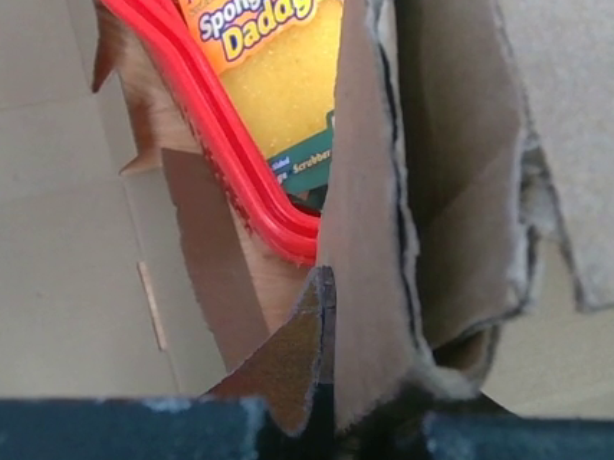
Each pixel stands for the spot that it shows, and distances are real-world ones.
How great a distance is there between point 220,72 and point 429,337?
241 millimetres

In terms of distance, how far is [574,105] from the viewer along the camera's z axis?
0.058 meters

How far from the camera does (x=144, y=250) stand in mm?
421

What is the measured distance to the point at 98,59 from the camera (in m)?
0.441

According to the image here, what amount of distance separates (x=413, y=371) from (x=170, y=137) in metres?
0.403

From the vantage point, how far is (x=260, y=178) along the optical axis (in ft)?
0.646

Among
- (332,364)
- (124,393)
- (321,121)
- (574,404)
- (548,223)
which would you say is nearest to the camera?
(548,223)

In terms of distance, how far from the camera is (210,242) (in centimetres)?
40.2

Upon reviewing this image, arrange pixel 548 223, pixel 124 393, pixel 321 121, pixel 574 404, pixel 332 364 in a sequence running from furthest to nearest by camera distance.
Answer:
pixel 124 393
pixel 321 121
pixel 574 404
pixel 332 364
pixel 548 223

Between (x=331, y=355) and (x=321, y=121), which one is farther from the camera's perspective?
(x=321, y=121)

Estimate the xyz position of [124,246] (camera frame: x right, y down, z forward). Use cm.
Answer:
(-11.9, 1.0, 41.9)

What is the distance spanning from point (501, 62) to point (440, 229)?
1.9 cm

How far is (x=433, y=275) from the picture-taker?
6.7 cm

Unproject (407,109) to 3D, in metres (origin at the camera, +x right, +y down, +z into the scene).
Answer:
(0.013, -0.015, 0.077)

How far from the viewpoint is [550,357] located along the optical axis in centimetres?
23.4

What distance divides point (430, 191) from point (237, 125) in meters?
0.134

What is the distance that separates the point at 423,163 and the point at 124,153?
0.385m

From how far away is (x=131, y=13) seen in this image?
199 mm

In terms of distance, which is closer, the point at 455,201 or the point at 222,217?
the point at 455,201

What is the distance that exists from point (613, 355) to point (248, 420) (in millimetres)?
238

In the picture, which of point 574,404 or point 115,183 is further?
point 115,183

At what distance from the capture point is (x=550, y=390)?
0.234 meters

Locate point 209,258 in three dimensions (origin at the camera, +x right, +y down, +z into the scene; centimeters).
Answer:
(-6.0, 1.7, 39.5)
